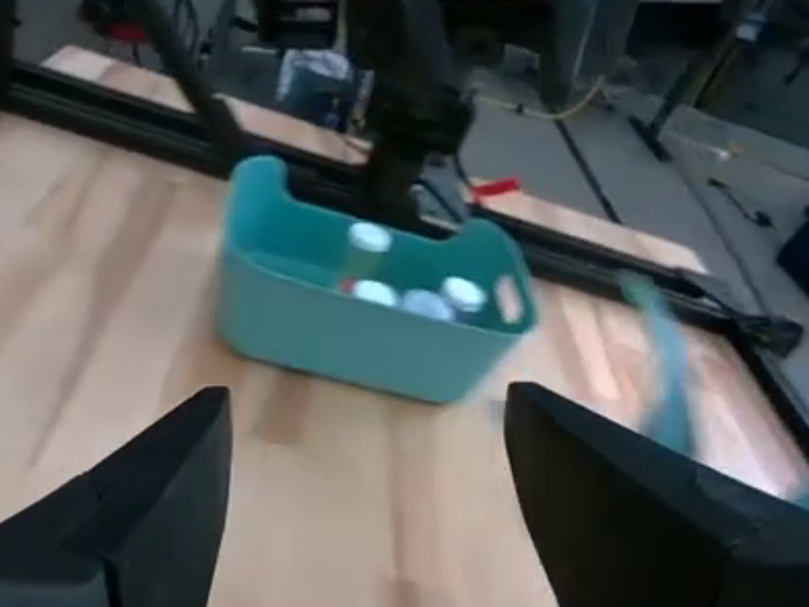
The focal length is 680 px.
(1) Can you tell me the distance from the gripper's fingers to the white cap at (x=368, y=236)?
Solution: 14.4in.
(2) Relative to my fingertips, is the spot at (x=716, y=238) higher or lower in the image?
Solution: Higher.
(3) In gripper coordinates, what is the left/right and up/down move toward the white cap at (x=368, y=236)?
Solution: 0.9in to the right; 2.5in down.
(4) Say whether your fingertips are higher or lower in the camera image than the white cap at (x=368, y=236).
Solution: Lower.
